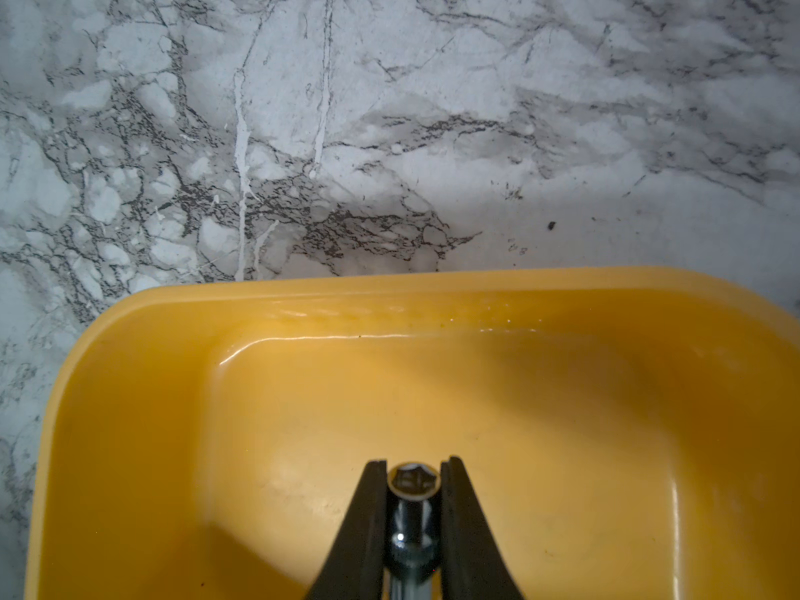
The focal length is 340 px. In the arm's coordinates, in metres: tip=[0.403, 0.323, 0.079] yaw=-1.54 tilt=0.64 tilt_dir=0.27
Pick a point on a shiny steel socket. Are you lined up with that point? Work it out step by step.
Shiny steel socket: at (414, 481)
Where the gripper would land if lowered vertically: (415, 484)
Error right in the image ≈ 0.003 m
Error up in the image ≈ 0.008 m
Image right, in the arm's axes = (cos(yaw), sin(yaw)) = (cos(-1.54), sin(-1.54)) = (0.031, -1.000)
Image up, in the arm's axes = (-sin(yaw), cos(yaw)) = (1.000, 0.031)
Move = error right * image right + error up * image up = 0.003 * (0.031, -1.000) + 0.008 * (1.000, 0.031) = (0.008, -0.003) m
Target = tip + move = (0.403, 0.323) + (0.008, -0.003) = (0.411, 0.320) m
Length of the move = sqrt(0.008^2 + (-0.003)^2) = 0.009 m
Lined up (within 0.02 m)? 0.009 < 0.02, so yes
